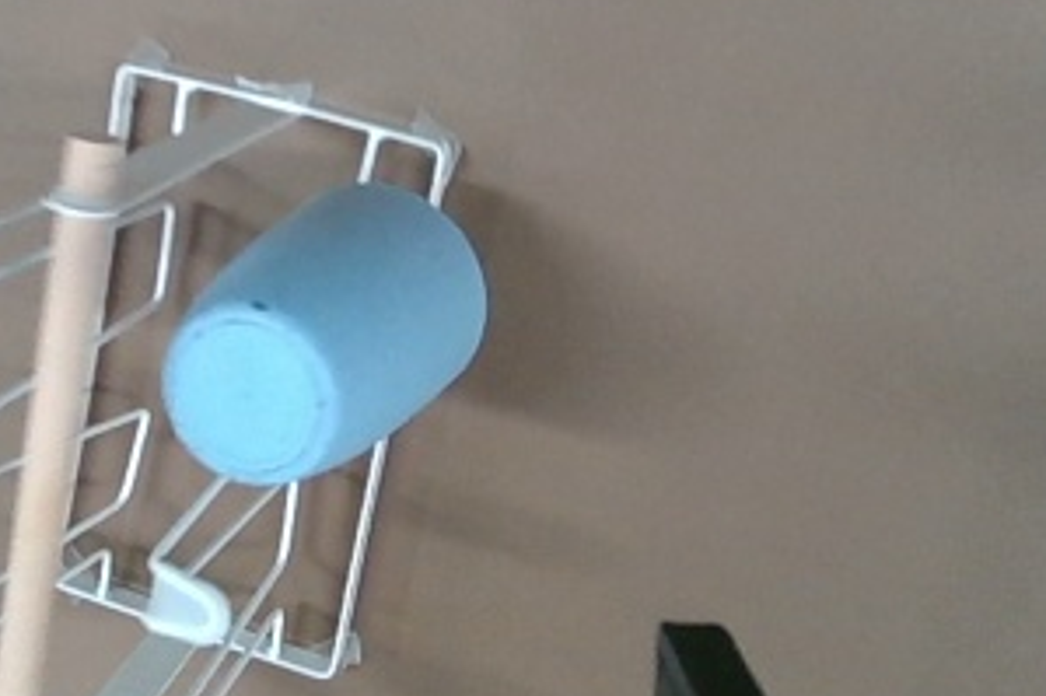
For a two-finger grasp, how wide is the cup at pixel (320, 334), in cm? 7.0 centimeters
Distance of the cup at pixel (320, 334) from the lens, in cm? 36.4 centimeters
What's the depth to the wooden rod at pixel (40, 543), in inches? 15.0 inches
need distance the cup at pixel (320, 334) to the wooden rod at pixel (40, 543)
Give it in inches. 4.0 inches
